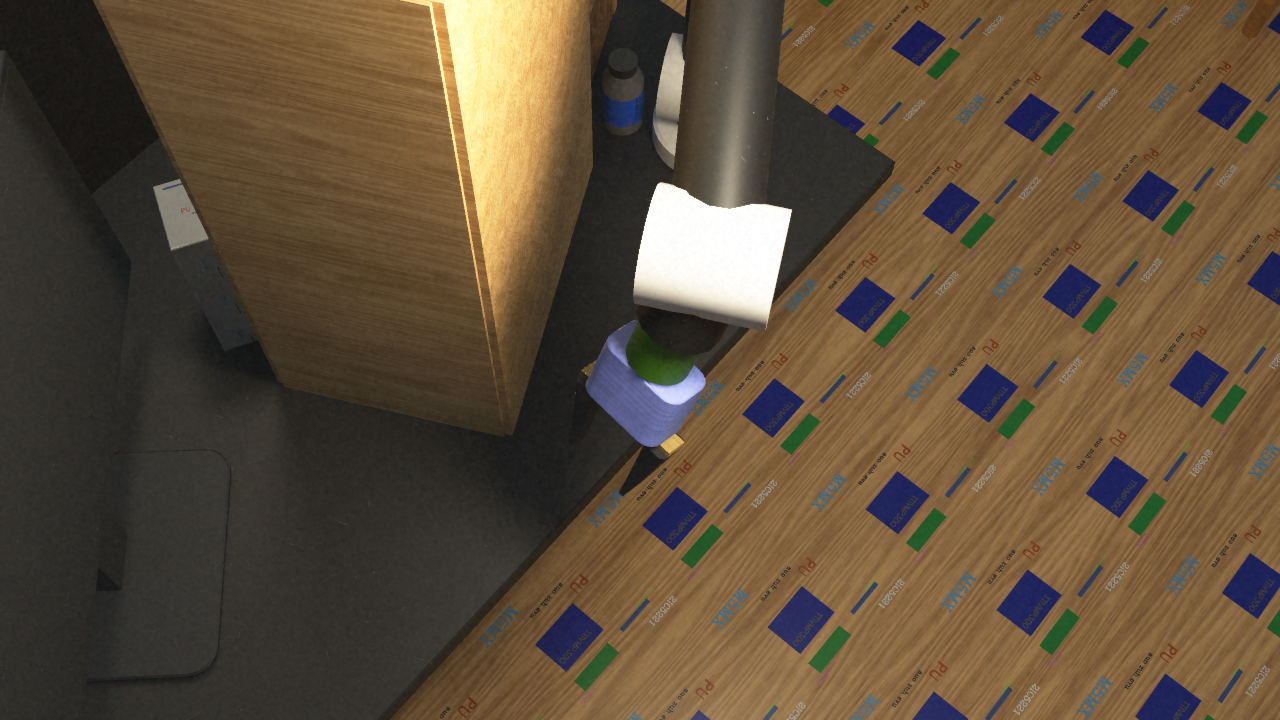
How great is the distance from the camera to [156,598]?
1.374 metres

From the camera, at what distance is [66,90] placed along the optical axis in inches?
73.25

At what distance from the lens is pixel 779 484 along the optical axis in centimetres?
208.8

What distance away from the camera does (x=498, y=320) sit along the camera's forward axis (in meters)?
1.254

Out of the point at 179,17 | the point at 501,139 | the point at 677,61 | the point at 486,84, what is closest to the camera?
the point at 179,17

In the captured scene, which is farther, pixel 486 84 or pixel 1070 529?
pixel 1070 529

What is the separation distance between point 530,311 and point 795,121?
0.408 meters

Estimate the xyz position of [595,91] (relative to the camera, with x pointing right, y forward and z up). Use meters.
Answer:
(-0.049, 1.635, 0.293)

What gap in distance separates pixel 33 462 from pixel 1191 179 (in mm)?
1795

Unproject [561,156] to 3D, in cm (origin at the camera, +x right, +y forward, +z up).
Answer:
(-7.2, 138.4, 18.8)

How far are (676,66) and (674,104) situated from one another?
3.8 centimetres

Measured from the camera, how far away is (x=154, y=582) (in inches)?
54.35

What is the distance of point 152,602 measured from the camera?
1372mm

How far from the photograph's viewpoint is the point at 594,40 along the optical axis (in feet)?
5.178

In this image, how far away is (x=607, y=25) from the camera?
164.2 centimetres

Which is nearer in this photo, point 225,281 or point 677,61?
point 225,281

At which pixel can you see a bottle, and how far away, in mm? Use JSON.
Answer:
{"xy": [622, 93], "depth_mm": 1544}

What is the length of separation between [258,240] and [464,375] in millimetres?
235
